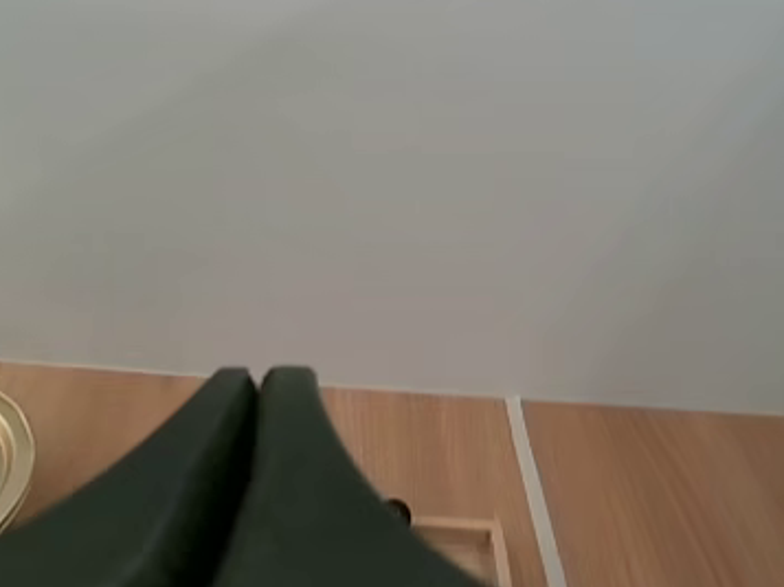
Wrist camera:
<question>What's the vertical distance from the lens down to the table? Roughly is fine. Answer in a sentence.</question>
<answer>It's 44 cm up.</answer>
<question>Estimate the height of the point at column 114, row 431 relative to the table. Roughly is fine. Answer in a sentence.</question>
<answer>Its height is 0 cm.</answer>
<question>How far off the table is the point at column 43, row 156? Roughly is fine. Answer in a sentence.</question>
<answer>Its height is 18 cm.</answer>
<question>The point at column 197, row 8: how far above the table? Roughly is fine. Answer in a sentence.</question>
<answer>It's 30 cm up.</answer>
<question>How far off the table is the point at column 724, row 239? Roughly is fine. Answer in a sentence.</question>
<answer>It's 15 cm up.</answer>
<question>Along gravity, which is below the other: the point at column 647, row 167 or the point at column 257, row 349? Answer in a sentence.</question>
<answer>The point at column 257, row 349 is lower.</answer>
